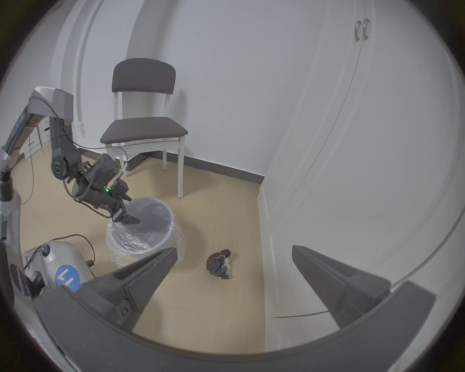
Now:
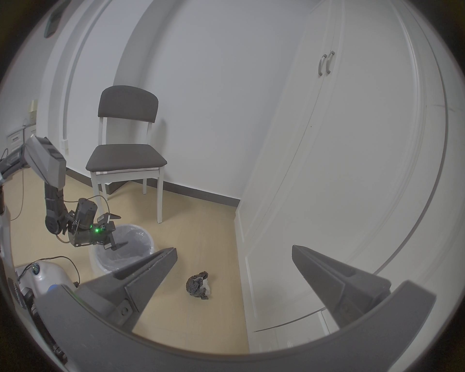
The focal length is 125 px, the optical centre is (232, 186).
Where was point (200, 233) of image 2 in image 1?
[222, 209]
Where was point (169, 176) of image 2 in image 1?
[189, 151]
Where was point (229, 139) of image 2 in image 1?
[254, 110]
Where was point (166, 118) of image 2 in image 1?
[184, 89]
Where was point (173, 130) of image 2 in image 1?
[193, 102]
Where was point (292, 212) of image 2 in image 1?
[333, 187]
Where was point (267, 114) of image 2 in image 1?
[295, 84]
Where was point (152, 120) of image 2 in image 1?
[170, 92]
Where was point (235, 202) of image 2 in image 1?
[259, 179]
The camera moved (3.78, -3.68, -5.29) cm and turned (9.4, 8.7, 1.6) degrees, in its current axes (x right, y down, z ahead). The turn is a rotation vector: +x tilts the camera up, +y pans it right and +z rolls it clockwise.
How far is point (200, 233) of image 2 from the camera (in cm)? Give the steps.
Same point in image 1: (222, 209)
Lens distortion: small
With the camera's turn undone = (222, 209) rotated by (-9.4, -8.7, -1.6) degrees = (203, 233)
Shift in x = 203 - 200 = 3 px, too small to triangulate
Depth ≈ 82.1 cm
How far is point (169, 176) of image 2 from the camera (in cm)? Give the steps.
Same point in image 1: (189, 151)
Lens distortion: too large to triangulate
Depth ≈ 104.8 cm
